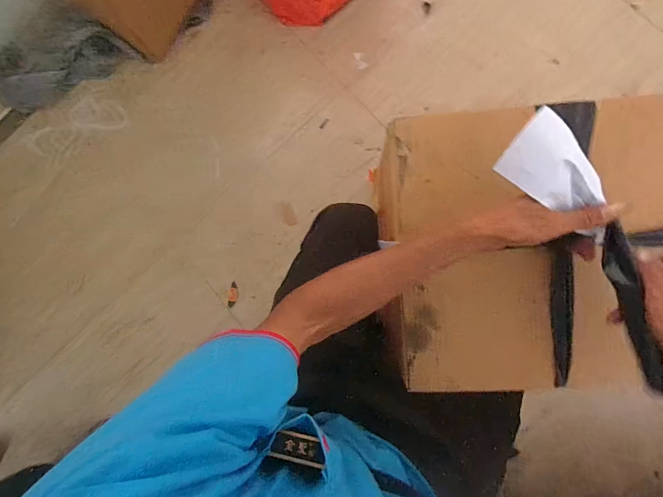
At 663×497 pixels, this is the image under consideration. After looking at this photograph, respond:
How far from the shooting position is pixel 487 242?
14.51 inches

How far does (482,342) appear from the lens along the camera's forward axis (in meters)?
0.457

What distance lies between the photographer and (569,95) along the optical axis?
759 millimetres

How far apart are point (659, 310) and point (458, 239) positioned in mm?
189

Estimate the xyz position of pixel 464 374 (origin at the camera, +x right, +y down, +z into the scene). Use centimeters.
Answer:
(17.9, 17.0, 45.1)

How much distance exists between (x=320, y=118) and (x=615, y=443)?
94.1cm

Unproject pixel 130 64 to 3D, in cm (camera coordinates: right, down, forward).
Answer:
(-57.9, -52.9, 96.3)

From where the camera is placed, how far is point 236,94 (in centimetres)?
89.0

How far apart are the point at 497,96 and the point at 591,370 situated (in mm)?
638

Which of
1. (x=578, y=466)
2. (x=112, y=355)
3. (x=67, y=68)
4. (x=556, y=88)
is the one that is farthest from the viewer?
(x=67, y=68)

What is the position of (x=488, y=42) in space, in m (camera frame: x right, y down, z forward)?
(0.367, -0.482, 0.784)

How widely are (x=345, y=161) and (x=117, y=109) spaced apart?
630mm

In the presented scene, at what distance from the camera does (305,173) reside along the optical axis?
0.833 metres

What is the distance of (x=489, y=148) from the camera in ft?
1.397

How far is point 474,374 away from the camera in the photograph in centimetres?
45.2

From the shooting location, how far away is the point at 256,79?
0.877 metres

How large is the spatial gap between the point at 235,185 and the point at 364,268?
1.895ft

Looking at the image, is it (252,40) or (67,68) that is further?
(67,68)

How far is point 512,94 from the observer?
773 millimetres

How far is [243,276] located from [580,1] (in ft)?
3.273

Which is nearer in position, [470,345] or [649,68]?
[470,345]

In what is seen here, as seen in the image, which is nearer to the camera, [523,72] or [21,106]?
[523,72]

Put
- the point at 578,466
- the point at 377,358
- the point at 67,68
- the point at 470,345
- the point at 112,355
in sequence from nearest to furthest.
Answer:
the point at 470,345 → the point at 377,358 → the point at 578,466 → the point at 112,355 → the point at 67,68
